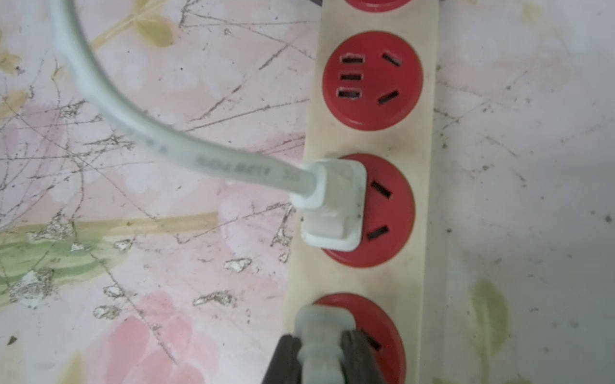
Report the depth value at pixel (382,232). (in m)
Close to 0.112 meters.

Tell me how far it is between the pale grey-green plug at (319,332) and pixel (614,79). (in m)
Around 0.152 meters.

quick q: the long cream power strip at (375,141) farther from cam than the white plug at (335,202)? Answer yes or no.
yes

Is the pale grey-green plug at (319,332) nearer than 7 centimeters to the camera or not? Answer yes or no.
no

